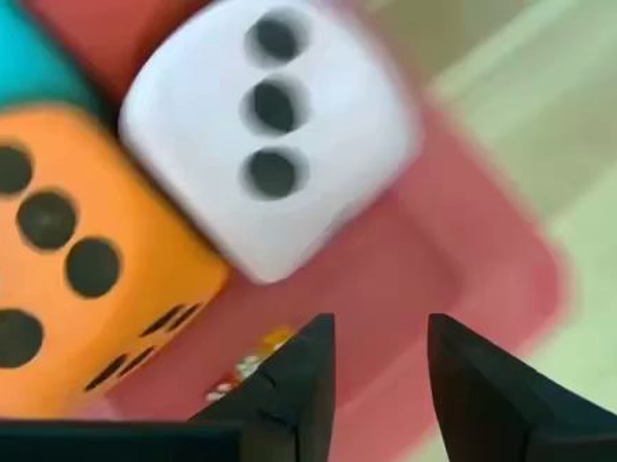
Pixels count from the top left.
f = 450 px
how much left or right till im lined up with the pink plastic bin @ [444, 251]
4.2cm to the right
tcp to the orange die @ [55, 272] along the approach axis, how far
1.7cm
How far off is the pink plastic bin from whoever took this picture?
21.6cm
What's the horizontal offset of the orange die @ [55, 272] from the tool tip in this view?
8.7cm to the left
